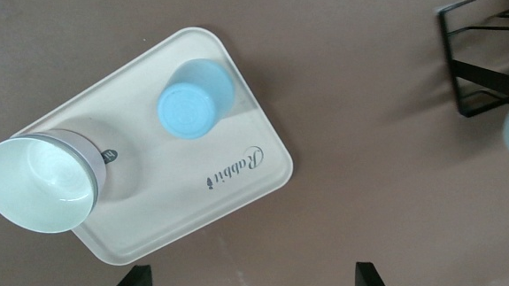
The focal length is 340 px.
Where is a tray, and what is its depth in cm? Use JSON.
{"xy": [171, 185], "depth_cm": 44.3}
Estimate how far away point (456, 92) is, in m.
0.402
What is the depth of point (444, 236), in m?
0.483
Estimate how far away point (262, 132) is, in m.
0.418
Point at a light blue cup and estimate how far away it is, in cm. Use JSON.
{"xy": [196, 98], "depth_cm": 31.4}
